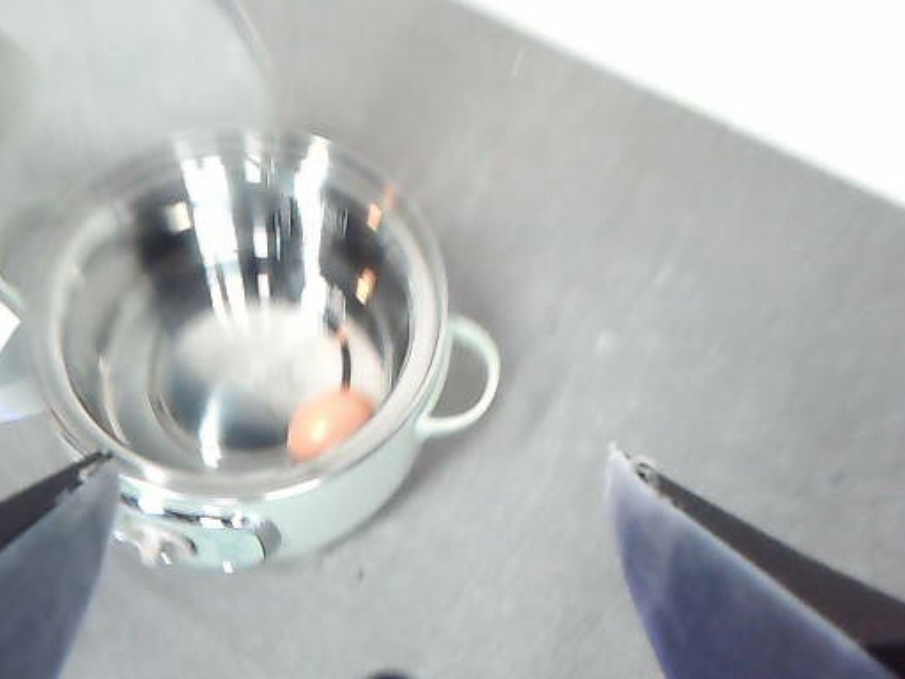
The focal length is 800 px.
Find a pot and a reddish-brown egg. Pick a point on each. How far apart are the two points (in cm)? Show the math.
Pot: at (349, 509), depth: about 46.5 cm
Reddish-brown egg: at (330, 421), depth: about 46.6 cm
Difference across the image: about 5.3 cm
Depth difference = 46.6 - 46.5 = 0.1 cm
Total distance = sqrt(difference across the image^2 + depth difference^2) = sqrt(5.3^2 + 0.1^2) = 5.3 cm
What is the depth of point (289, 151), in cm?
49.0
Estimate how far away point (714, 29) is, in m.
0.679
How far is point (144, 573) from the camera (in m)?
0.510
